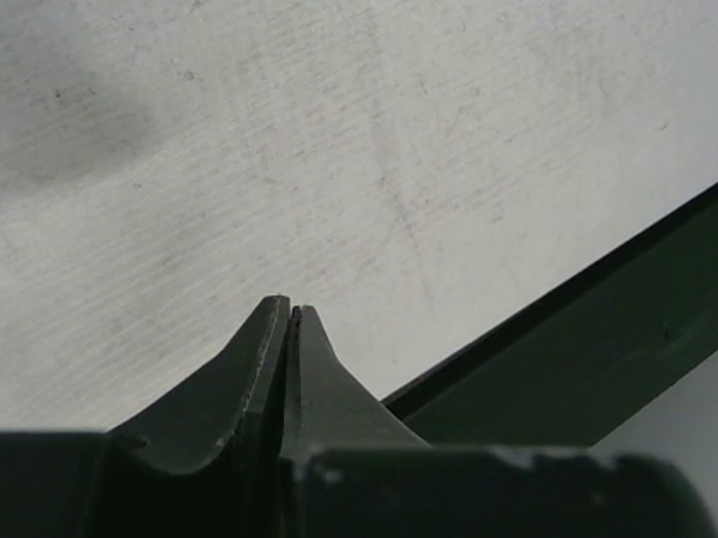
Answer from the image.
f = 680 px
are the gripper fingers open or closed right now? Closed, or very nearly
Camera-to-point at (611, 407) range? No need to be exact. 428 mm.
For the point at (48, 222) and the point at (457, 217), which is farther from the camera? The point at (457, 217).
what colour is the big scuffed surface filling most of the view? Off-white / light grey
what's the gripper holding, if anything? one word Nothing
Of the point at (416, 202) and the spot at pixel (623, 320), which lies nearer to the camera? The point at (416, 202).
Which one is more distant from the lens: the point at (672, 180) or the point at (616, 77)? The point at (672, 180).
